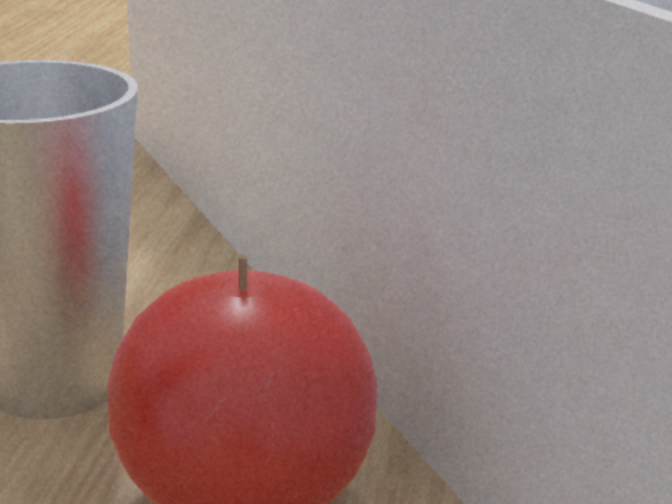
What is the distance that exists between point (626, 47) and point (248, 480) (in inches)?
5.92

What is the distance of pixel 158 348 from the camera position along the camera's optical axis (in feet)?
1.04

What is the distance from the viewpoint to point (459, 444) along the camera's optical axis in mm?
364

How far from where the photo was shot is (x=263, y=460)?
0.31m

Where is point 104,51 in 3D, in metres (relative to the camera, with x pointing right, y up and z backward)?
(-0.177, 0.154, -0.860)

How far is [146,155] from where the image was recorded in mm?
654

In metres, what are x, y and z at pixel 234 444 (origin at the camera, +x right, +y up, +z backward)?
(-0.028, -0.053, -0.306)

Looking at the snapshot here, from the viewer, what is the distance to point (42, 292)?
14.74 inches

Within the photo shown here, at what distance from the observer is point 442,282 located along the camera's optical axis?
14.12 inches

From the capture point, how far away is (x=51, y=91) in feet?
1.34

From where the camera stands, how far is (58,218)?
36.3 centimetres

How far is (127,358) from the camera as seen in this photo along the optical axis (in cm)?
32.6

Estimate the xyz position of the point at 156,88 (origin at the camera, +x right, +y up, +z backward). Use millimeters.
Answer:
(-99, 90, -622)
